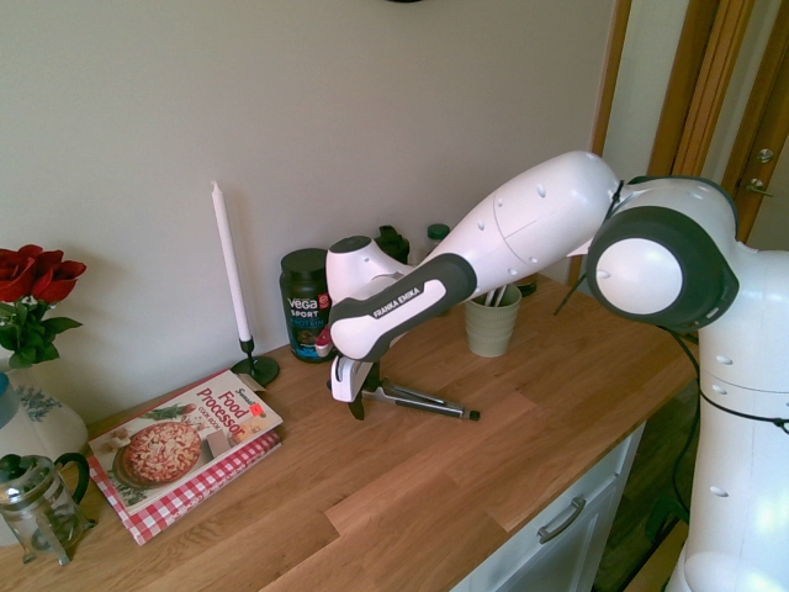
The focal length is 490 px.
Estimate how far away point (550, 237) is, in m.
0.517
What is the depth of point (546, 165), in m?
0.519
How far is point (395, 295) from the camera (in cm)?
61.8
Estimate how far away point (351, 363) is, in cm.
80.6
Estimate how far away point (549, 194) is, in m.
0.502
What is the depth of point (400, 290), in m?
0.611
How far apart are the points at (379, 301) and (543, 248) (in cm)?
21.6
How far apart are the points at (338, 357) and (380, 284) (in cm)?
15.1
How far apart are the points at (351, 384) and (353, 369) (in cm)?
2.5
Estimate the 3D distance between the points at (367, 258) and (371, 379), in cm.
32.2
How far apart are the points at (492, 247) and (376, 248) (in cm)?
25.4
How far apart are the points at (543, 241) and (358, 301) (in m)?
0.270
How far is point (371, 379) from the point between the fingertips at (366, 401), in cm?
4.6
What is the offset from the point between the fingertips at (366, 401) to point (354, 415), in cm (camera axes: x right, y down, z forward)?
-2.1, 1.6, -4.3
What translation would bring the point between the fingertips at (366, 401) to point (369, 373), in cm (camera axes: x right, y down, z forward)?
0.4, -5.3, 1.4
